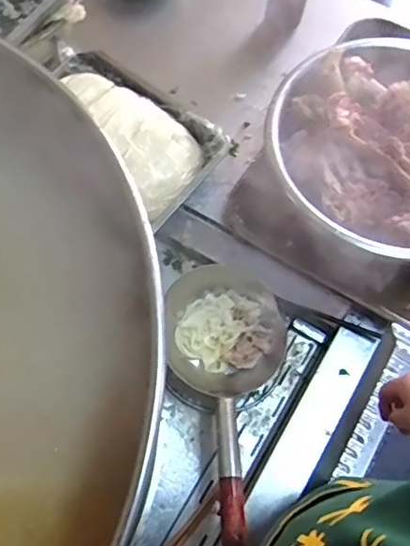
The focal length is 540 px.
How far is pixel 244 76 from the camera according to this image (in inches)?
46.94

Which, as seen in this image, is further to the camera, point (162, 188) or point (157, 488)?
point (162, 188)

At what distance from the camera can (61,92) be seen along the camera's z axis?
0.62 metres

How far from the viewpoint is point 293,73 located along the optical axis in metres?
0.88

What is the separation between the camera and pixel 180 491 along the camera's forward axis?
31.50 inches

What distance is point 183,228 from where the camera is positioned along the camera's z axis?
927mm

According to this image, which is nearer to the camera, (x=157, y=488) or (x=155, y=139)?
(x=157, y=488)

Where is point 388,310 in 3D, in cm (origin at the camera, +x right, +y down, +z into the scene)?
(28.1, 6.0, 87.0)

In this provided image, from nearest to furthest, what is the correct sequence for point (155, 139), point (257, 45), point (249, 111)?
point (155, 139), point (249, 111), point (257, 45)

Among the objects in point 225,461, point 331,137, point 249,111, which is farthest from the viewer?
point 249,111

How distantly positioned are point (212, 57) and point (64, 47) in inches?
13.28

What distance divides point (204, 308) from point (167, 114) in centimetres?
33.8

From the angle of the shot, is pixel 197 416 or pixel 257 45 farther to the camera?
pixel 257 45

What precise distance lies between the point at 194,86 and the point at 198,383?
685 mm

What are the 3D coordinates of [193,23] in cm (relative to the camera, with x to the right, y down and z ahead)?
(-2.8, -51.4, 115.0)

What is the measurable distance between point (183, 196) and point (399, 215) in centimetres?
32.2

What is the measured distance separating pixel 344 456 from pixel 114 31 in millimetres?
936

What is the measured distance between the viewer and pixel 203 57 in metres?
1.19

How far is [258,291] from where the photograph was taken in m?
0.89

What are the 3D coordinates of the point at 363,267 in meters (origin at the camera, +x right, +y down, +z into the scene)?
(0.230, -0.007, 0.825)

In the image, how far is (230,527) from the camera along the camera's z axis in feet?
2.30

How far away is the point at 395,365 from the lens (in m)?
1.80

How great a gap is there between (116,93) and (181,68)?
12.89 inches
